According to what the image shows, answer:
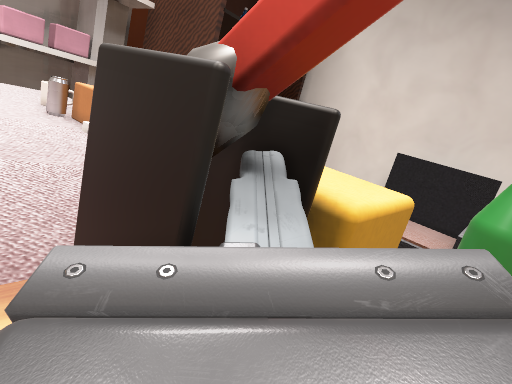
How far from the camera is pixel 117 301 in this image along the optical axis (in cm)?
6.3

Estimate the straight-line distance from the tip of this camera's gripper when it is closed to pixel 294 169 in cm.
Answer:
1.7

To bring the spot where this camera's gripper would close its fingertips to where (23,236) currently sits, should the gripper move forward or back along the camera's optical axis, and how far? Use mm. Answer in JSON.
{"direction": "forward", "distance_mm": 176}

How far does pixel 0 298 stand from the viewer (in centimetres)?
21.7

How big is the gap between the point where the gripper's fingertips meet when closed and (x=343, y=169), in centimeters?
268.4

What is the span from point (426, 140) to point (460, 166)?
11.62 inches

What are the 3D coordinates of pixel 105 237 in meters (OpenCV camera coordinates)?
(-0.065, 0.020, 0.133)

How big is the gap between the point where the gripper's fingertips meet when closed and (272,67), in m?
0.06

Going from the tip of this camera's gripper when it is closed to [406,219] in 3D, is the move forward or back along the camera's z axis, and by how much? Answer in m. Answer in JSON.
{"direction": "forward", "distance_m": 0.091}

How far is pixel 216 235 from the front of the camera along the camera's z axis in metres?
0.20

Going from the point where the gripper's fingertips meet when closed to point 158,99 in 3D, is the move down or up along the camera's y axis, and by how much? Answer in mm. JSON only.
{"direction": "up", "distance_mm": 19}

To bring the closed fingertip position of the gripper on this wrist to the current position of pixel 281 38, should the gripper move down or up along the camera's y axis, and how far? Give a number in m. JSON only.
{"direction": "up", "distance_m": 0.041}

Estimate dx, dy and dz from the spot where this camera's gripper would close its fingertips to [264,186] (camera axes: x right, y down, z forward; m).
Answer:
(0.001, 0.011, -0.035)

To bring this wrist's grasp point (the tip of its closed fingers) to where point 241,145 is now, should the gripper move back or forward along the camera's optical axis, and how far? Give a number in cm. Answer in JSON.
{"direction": "forward", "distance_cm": 2.2}

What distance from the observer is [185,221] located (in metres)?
0.10

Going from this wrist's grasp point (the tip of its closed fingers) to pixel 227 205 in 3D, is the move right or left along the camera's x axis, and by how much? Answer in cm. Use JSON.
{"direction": "left", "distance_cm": 2.1}

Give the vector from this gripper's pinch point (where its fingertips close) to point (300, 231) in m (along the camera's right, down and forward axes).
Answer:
(0.012, 0.026, -0.060)

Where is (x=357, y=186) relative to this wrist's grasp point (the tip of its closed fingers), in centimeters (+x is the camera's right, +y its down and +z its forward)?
(7.5, 0.9, 7.4)

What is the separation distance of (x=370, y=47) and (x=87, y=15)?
7.267ft

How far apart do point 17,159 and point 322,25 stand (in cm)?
65.0
